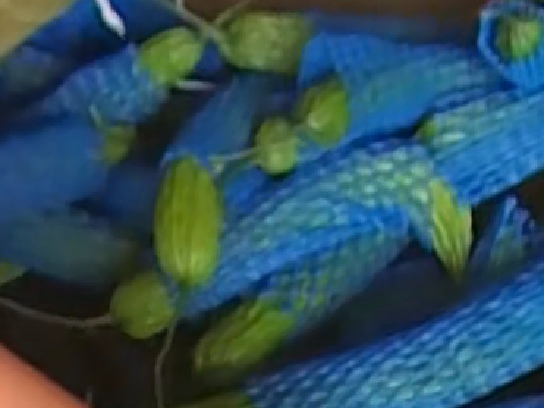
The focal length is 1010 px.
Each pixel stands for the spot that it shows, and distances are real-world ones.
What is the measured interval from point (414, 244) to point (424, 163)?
7.4 cm

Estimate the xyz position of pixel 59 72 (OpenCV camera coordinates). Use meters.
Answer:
(-0.177, -0.110, 0.860)

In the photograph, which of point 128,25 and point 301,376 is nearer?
point 301,376

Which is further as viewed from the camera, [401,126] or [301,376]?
[401,126]

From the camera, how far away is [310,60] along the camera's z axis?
0.69m

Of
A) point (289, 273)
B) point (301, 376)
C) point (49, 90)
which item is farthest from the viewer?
point (49, 90)

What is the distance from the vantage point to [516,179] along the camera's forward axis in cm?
73.4

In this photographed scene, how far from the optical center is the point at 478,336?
2.084 feet

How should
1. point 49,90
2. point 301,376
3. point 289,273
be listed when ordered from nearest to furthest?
point 301,376 < point 289,273 < point 49,90

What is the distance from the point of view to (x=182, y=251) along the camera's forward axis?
0.66 meters

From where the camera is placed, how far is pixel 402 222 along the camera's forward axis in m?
0.74

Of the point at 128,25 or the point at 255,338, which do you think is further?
the point at 128,25

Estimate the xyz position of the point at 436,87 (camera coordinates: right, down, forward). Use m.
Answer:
(0.122, -0.086, 0.742)

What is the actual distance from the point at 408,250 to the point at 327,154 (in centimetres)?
10.8

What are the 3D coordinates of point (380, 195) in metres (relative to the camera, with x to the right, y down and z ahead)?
(0.077, -0.006, 0.718)

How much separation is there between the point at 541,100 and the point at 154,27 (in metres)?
0.30

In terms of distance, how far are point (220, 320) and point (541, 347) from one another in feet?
0.70

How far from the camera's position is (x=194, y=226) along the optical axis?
66.4cm

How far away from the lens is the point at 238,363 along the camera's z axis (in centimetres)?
66.8

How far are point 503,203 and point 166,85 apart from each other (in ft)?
0.95

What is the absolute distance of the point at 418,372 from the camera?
63.2 cm

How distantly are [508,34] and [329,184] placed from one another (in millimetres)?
162

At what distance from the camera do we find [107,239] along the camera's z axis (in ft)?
2.50
